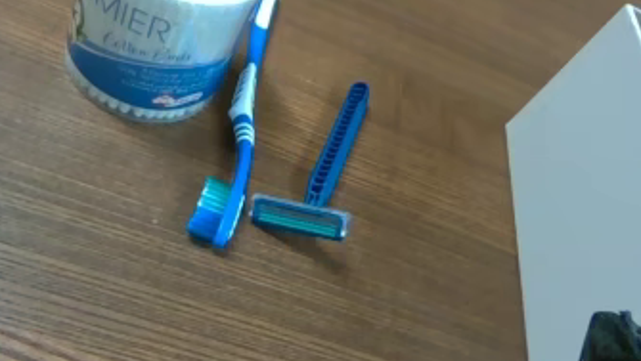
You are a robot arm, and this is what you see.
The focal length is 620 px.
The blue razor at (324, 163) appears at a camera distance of 12 inches.
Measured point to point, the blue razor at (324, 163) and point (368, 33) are 5 inches apart.
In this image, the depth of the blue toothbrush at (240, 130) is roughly 11 inches.
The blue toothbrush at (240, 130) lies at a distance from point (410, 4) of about 8 inches.
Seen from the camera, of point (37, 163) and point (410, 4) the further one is point (410, 4).
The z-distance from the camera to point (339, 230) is 11 inches.
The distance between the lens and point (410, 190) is 13 inches.
